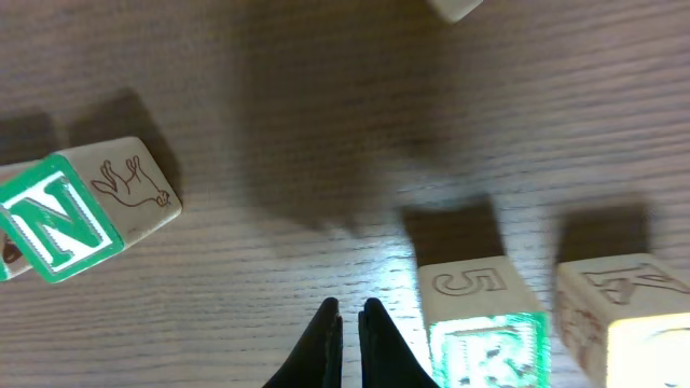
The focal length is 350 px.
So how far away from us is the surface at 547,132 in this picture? 10.3cm
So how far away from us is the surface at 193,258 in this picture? 12.7cm
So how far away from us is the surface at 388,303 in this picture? 12.5cm
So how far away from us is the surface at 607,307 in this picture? 9.1cm
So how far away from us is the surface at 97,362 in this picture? 14.5cm
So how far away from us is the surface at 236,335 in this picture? 13.5cm
